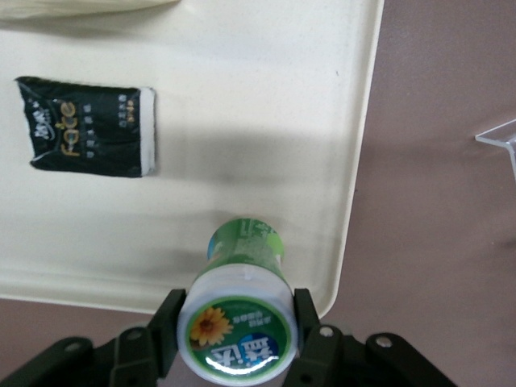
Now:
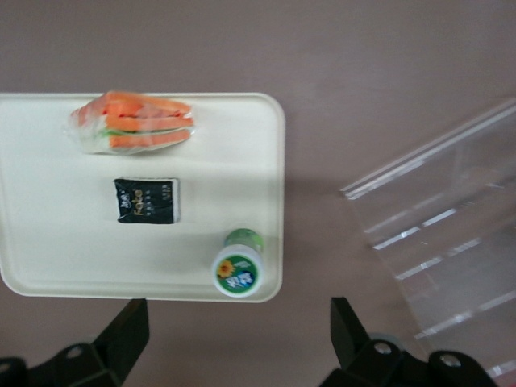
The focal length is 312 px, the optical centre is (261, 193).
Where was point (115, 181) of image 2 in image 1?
[20, 80]
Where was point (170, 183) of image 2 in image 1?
[135, 93]
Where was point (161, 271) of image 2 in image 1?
[123, 260]
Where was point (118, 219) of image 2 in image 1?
[32, 162]
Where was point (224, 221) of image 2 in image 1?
[240, 180]
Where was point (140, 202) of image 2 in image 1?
[73, 130]
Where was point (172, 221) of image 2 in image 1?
[138, 172]
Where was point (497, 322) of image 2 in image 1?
out of view
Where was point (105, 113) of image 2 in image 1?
out of view
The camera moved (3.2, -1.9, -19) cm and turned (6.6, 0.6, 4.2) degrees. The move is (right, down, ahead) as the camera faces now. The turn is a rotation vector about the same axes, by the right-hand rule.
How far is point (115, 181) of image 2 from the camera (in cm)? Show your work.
In image 1: (20, 80)
Lens distortion: small
Corrected for the turn = (20, 80) rotated by (-6.6, -0.6, -4.2) degrees = (16, 136)
Disparity in x = 16 − 115 = -99 px
Pixels from centre = 16 − 261 = -245 px
Depth = (focal length × move right − pixels from centre × move ahead) / disparity = (312 × 3.2 − (-245) × (-19)) / (-99) = (998.4 − 4655) / (-99) = -3656.6 / (-99) = 36.9 cm
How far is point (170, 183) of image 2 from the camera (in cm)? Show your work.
In image 1: (135, 93)
Lens distortion: small
Corrected for the turn = (135, 93) rotated by (-6.6, -0.6, -4.2) degrees = (129, 140)
Disparity in y = 140 − 183 = -43 px
Pixels from centre = 140 − 193 = -53 px
Depth = (focal length × move down − pixels from centre × move ahead) / disparity = (312 × (-1.9) − (-53) × (-19)) / (-43) = (-592.8 − 1007) / (-43) = -1599.8 / (-43) = 37.2 cm
